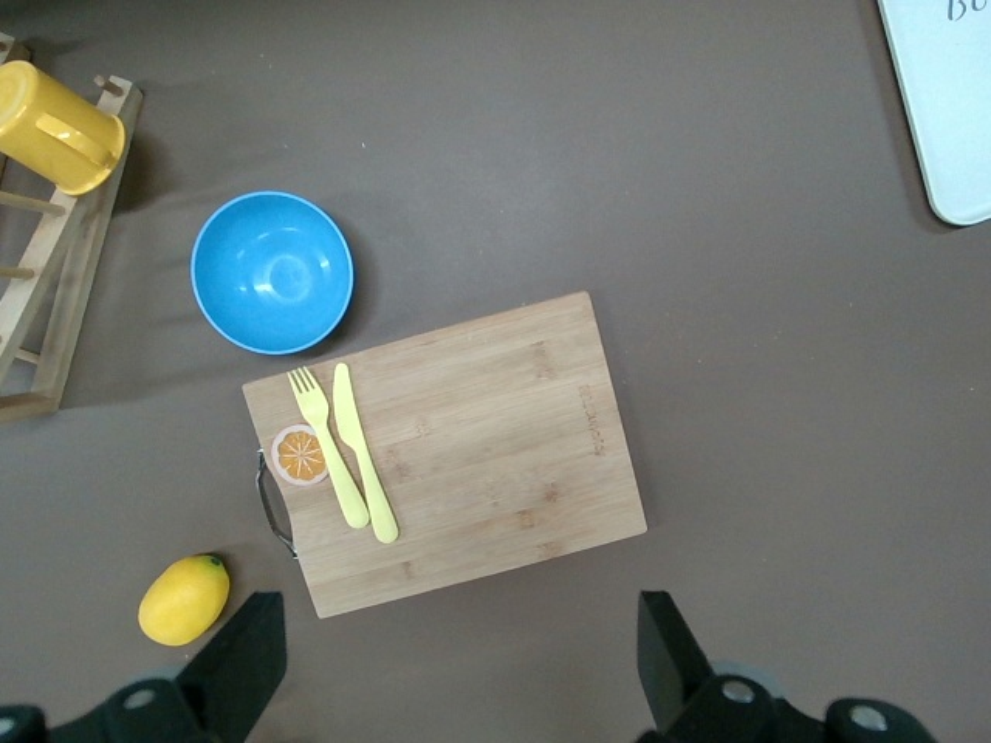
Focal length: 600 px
Tell me how wide the blue bowl near x=274, y=274 is. [mm]
Answer: 136 mm.
Compute the norm of the vector from the blue bowl near x=274, y=274 to the wooden cutting board near x=466, y=449. [mm]
Answer: 236 mm.
Depth reading at the wooden cutting board near x=466, y=449 in mm?
Answer: 561 mm.
